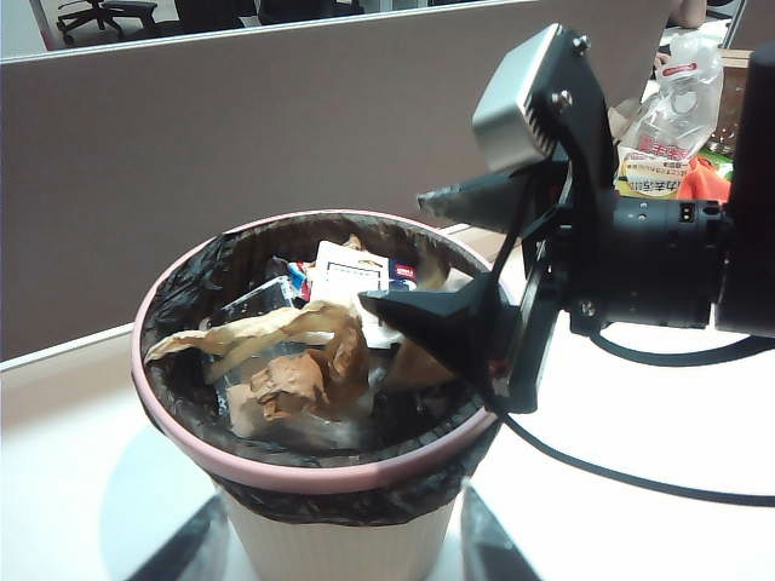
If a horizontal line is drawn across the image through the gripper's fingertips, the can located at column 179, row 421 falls above it.
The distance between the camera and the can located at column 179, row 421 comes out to 0.29 m.
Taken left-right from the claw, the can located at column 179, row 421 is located 0.11 m to the left.
